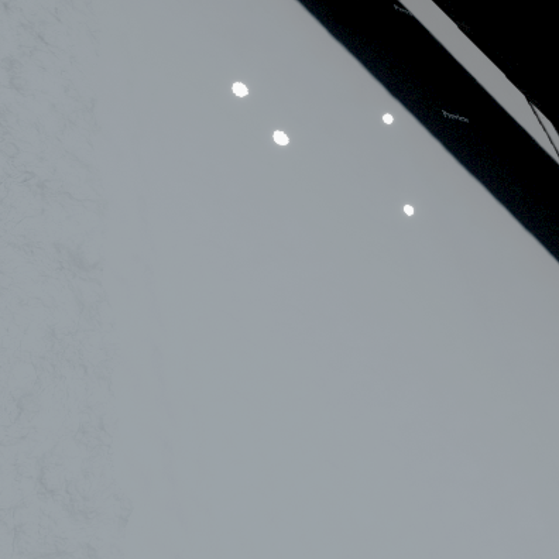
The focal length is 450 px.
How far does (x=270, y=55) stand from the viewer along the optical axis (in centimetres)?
542

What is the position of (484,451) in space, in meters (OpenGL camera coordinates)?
(2.02, -1.66, -4.41)

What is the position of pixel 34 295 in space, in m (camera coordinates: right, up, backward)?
(-1.55, -0.08, -3.17)

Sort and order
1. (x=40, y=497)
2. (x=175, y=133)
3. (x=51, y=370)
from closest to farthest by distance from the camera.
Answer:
(x=40, y=497)
(x=51, y=370)
(x=175, y=133)

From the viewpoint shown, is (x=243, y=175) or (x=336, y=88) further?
(x=336, y=88)

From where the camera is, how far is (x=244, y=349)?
375 cm

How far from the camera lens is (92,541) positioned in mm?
2859

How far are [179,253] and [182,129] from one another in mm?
1329

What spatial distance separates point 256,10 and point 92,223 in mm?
3910

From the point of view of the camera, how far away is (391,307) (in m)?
4.61

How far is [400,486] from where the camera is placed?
3.86m

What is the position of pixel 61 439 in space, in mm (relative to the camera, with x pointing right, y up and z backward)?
(-1246, -909, -2950)

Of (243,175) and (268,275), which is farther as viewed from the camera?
(243,175)

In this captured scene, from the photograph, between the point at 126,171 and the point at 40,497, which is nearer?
the point at 40,497

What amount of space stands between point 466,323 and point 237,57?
160 inches

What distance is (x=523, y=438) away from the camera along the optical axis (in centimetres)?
471

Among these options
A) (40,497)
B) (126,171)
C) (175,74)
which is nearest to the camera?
(40,497)

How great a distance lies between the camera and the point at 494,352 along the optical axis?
5032mm

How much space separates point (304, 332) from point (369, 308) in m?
0.82

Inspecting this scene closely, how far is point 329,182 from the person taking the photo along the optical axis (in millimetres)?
4960

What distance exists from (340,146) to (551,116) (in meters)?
2.83

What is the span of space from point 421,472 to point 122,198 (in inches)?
135

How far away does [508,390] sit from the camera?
4.88m
